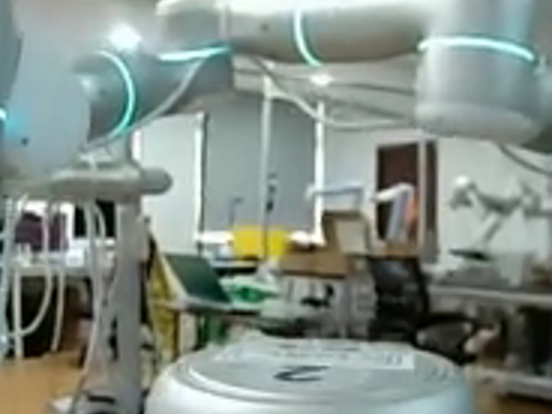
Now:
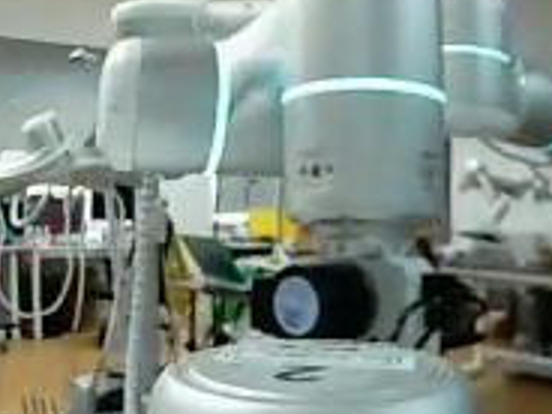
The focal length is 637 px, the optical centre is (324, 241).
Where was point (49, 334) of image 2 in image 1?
[28, 354]
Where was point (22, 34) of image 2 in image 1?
hidden
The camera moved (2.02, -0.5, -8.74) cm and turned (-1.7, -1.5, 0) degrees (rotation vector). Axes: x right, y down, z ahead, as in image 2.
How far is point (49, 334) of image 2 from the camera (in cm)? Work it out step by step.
Match in image 1: (28, 354)
Lens distortion: too large to triangulate
Depth ≈ 439.9 cm
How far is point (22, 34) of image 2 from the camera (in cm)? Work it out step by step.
Match in image 1: hidden, so can't triangulate
Depth ≈ 444.8 cm
